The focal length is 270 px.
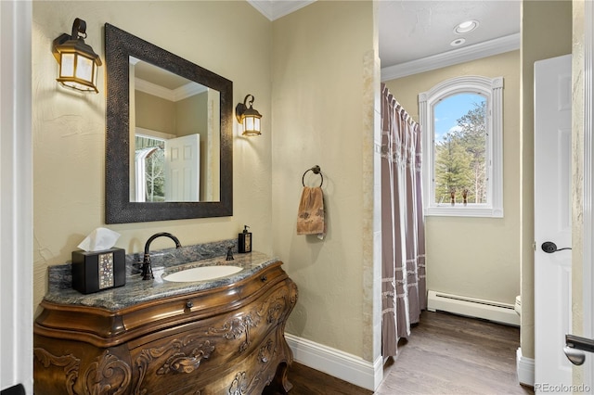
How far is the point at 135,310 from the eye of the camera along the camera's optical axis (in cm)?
102

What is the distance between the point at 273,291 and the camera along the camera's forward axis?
1608 mm

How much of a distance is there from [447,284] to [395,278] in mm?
1239

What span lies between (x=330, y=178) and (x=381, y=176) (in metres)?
0.42

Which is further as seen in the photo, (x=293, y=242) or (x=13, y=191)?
(x=293, y=242)

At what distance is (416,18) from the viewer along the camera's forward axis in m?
2.44

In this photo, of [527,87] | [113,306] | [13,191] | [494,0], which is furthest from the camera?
[494,0]

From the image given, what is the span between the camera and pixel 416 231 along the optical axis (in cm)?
288

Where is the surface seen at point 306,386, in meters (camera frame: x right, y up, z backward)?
(0.07, -1.26, -1.84)

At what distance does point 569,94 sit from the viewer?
5.37ft

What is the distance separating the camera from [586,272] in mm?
636

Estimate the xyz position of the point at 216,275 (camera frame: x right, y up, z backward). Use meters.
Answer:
(-0.46, -0.45, -1.57)

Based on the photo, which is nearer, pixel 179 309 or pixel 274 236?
pixel 179 309

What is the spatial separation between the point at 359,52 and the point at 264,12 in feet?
3.07

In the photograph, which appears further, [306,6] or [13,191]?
[306,6]

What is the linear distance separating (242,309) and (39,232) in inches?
36.2

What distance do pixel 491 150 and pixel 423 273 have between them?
1.50m

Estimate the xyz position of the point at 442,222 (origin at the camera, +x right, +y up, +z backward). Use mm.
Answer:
(1671, -283, -3160)

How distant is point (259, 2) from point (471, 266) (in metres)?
3.27

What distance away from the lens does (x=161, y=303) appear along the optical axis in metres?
1.09

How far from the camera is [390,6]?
2.31 meters

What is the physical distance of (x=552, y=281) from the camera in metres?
1.67

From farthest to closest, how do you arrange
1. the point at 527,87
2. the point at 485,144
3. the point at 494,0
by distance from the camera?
the point at 485,144 → the point at 494,0 → the point at 527,87
